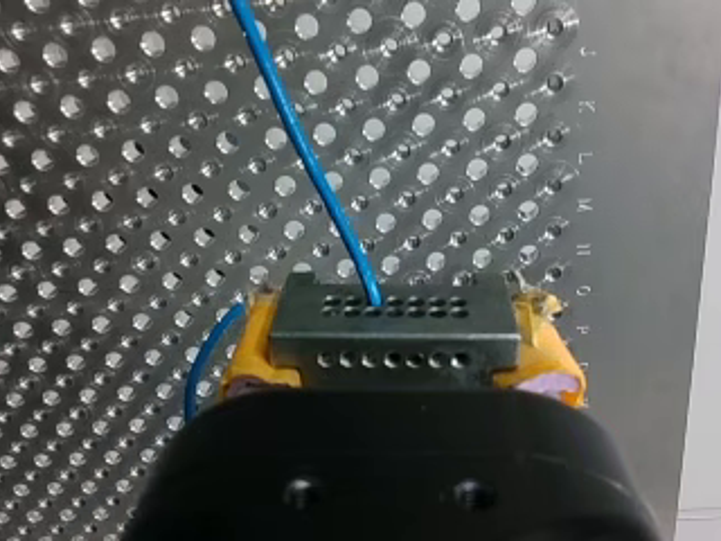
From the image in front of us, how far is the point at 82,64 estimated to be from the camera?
0.925ft

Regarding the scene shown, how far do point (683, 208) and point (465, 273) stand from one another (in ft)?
0.335

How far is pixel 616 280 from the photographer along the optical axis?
31.7cm

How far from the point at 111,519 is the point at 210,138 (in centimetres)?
22.9

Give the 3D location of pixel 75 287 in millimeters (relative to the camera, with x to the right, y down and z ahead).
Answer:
(-131, 8, 322)

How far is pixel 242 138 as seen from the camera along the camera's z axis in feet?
0.991

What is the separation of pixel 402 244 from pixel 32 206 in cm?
16.4

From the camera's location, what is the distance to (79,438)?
36.3cm

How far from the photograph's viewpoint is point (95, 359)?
339 millimetres

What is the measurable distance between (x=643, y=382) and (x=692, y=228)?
85 mm

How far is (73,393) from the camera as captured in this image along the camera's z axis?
35.1 centimetres

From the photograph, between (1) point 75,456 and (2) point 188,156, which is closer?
(2) point 188,156

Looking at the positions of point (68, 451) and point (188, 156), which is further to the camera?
point (68, 451)

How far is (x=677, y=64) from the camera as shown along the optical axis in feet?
0.895

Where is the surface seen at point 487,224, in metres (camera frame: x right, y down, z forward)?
(0.059, -0.021, 0.313)

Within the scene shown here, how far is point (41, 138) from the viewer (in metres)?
0.292

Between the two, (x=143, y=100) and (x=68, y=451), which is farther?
(x=68, y=451)
